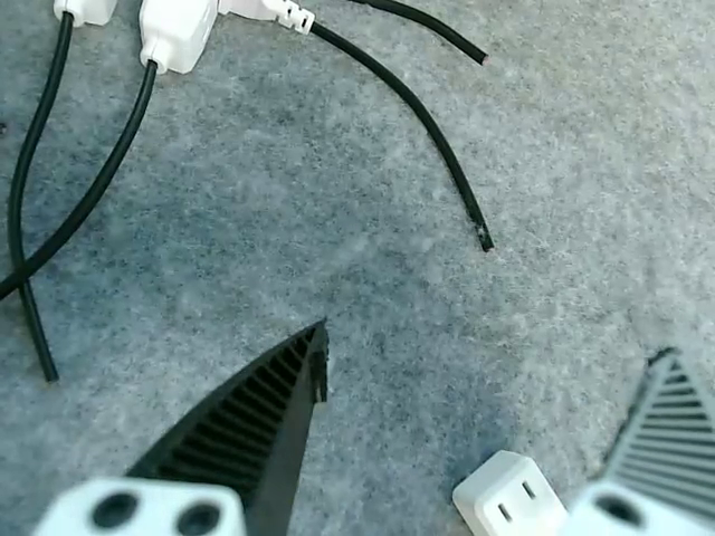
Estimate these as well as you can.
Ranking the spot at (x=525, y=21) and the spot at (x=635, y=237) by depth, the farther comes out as the spot at (x=525, y=21).
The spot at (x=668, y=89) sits 20.9 centimetres from the camera.
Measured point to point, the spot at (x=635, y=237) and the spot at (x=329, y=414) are 12.7 centimetres apart.
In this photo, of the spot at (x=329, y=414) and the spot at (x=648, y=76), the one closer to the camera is the spot at (x=329, y=414).
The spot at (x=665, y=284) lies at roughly 17.8 centimetres from the camera.
